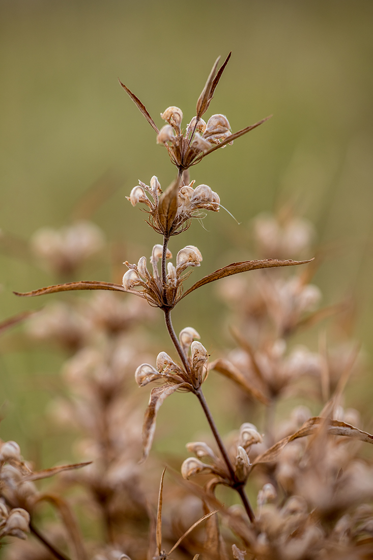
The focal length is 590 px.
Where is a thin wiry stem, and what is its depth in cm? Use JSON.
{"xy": [210, 420], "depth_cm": 20.1}
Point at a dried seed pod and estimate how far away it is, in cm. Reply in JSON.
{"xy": [242, 464], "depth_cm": 21.2}
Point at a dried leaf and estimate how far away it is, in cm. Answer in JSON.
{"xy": [241, 269], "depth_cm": 19.2}
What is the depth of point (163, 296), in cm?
20.2
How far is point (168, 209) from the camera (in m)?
0.185
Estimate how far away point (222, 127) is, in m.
0.195
